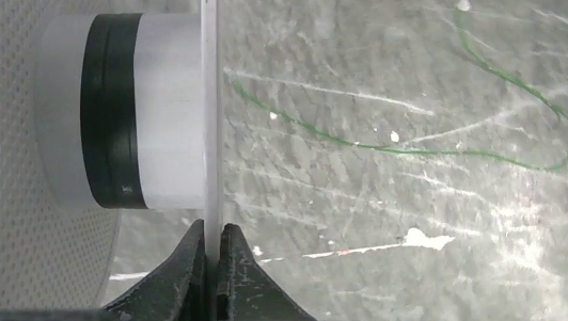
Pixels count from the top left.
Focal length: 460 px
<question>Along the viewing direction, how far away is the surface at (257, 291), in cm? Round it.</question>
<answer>9 cm</answer>
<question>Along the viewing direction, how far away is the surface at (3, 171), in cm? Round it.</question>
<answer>12 cm</answer>
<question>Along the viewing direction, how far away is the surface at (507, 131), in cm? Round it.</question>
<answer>36 cm</answer>
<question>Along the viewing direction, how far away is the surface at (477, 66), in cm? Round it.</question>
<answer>36 cm</answer>
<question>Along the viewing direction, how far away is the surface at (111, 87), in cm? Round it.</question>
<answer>15 cm</answer>
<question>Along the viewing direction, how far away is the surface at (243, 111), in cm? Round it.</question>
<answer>38 cm</answer>
